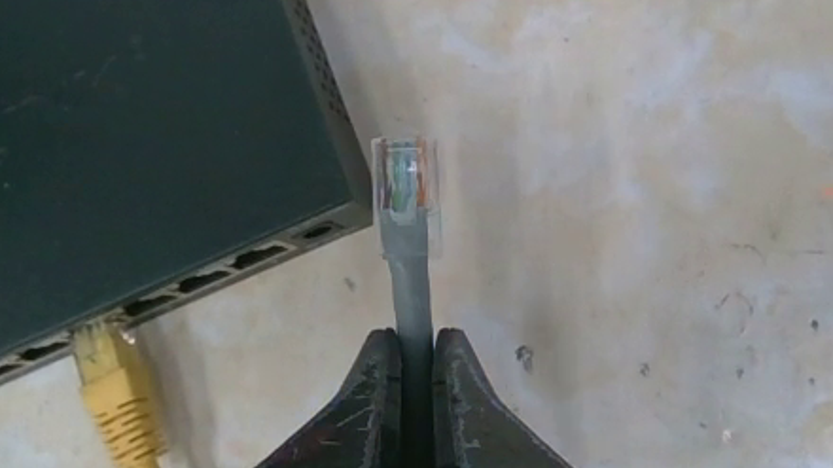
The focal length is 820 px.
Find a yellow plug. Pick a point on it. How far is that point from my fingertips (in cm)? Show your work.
Where the fingertips would meet: pixel (425, 348), depth ≈ 14.9 cm
Yellow plug: pixel (114, 376), depth ≈ 18.4 cm
Ahead = object depth - fingertip depth = 18.4 - 14.9 = 3.5 cm
Right of the fingertips ≈ -7.1 cm
Down from the fingertips ≈ 1.1 cm
Straight-line distance = sqrt(ahead^2 + right^2 + down^2) = sqrt(3.5^2 + (-7.1)^2 + 1.1^2) = 8.0 cm
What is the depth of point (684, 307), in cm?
17.5
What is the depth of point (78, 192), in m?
0.183
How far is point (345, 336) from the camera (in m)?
0.191
